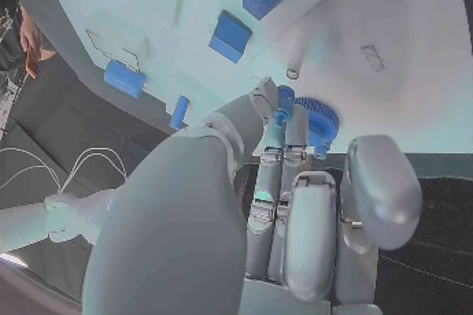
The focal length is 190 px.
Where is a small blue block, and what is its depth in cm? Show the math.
Position in the image: (229, 39)
Opposite edges: (219, 53), (239, 22)
Span in the image = √((239 − 219)² + (53 − 22)²) = 37 px
Real span ≈ 2.1 cm
Depth = focal length × real span ÷ span in the image = 190 × 2.1 ÷ 37 = 10.8 cm
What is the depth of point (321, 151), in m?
0.178
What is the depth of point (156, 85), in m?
0.277
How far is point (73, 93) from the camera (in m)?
1.116
